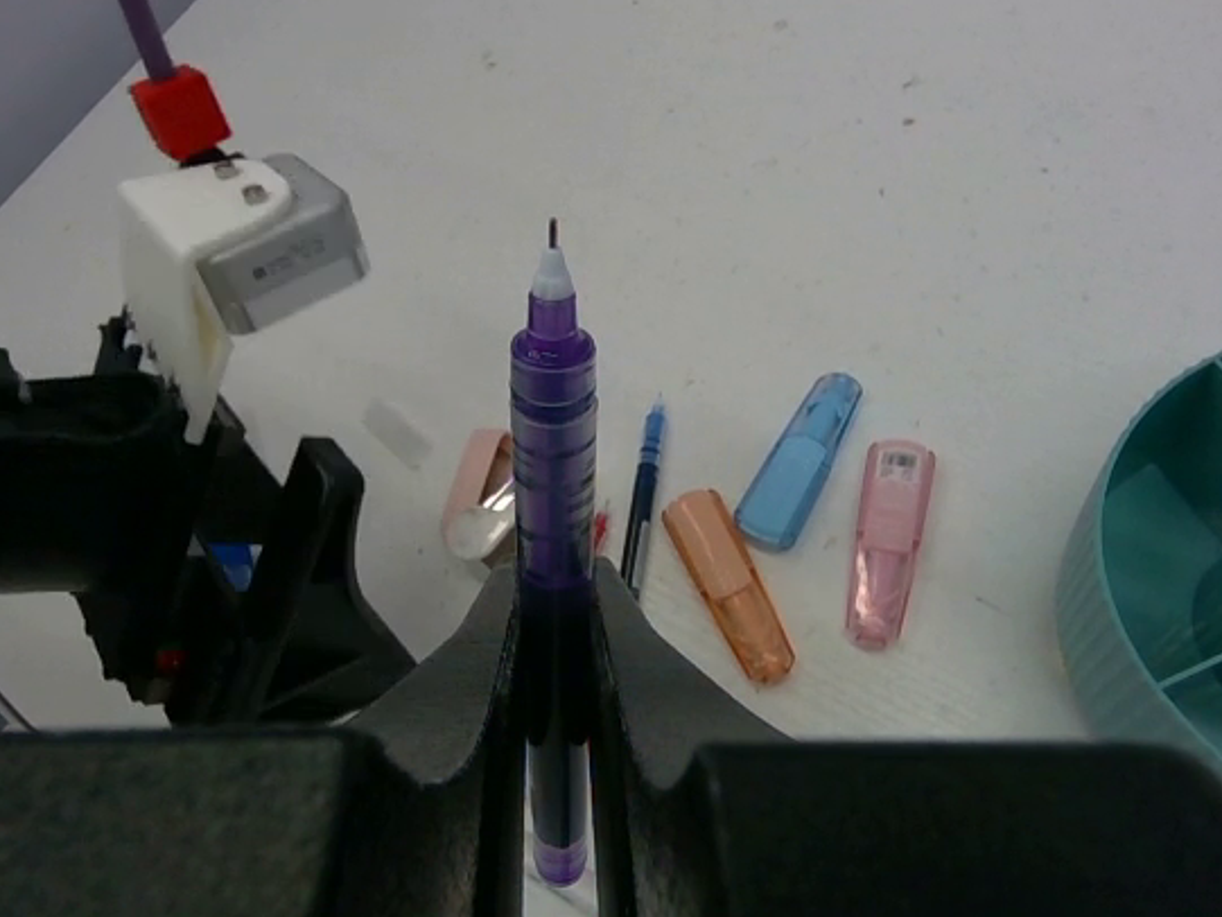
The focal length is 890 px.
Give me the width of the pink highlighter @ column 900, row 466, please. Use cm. 2.3 cm
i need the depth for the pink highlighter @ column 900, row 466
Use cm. 35.8 cm
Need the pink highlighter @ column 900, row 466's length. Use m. 0.086 m
